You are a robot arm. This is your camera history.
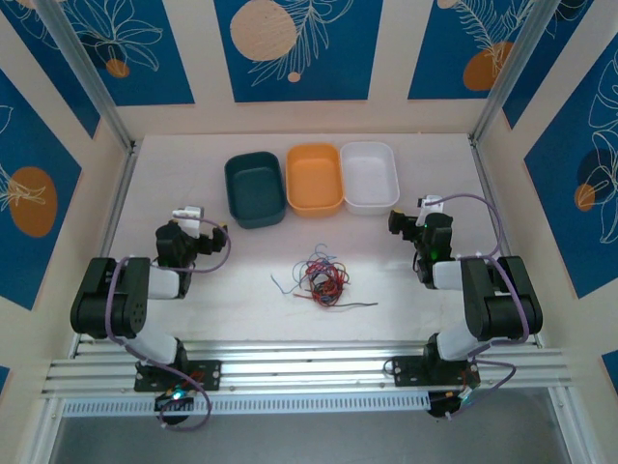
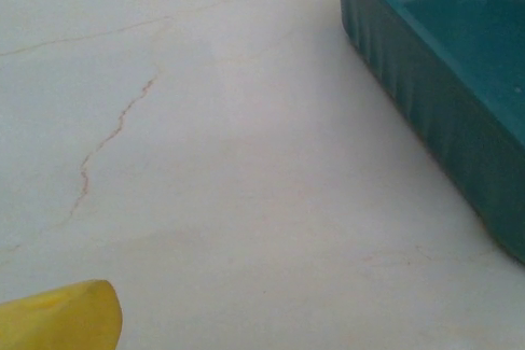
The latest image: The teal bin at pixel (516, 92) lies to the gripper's right.
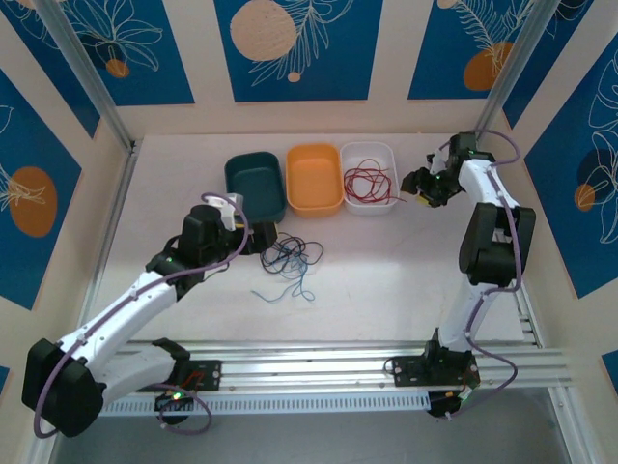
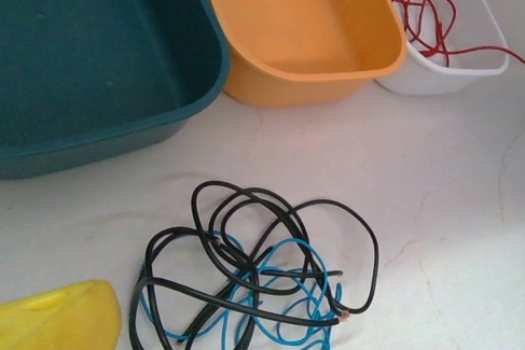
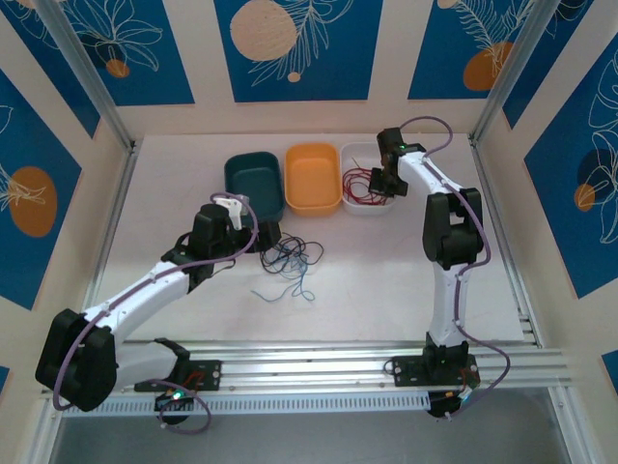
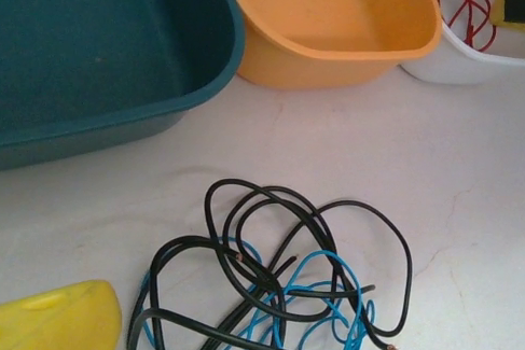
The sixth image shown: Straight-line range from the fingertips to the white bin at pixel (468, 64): 29 cm.
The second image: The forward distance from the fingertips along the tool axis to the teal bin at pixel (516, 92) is 15 cm.
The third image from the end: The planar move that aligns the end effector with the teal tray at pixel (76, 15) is 17 cm left and 3 cm up.
